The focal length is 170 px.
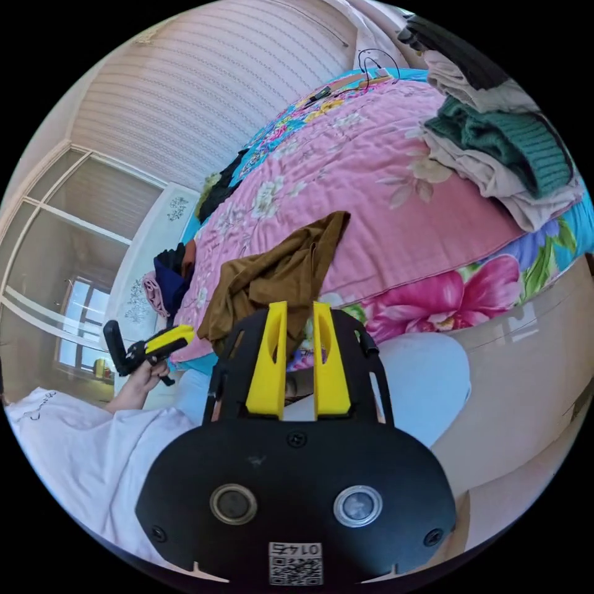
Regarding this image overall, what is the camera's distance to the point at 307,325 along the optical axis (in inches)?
10.26

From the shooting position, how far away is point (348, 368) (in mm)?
72

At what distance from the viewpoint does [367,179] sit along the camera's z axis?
0.22 metres

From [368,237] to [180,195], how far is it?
2019 mm

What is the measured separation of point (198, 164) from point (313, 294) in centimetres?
199.7

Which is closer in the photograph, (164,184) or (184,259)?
(184,259)

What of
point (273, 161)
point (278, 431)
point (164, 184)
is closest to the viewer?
point (278, 431)

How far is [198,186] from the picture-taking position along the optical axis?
4.878ft

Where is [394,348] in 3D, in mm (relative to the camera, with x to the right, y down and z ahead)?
(111, 50, 171)

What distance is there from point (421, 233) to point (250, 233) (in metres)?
0.39

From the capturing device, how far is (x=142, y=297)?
1012 millimetres

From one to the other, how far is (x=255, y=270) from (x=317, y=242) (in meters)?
0.12

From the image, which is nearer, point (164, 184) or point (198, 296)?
point (198, 296)

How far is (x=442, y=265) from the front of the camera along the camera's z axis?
0.474 ft

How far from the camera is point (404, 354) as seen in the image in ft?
0.51

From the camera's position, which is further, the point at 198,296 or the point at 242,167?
the point at 242,167

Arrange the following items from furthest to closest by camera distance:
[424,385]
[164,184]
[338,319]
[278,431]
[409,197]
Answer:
[164,184] > [409,197] > [424,385] > [338,319] > [278,431]

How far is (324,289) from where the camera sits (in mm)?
233

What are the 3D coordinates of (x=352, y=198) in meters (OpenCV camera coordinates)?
(0.087, -0.156, 0.226)

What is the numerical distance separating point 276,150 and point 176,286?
2.347 feet

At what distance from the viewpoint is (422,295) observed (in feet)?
0.52

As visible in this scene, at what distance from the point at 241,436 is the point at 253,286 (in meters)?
0.27

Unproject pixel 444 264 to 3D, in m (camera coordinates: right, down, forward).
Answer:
(0.162, -0.042, 0.143)
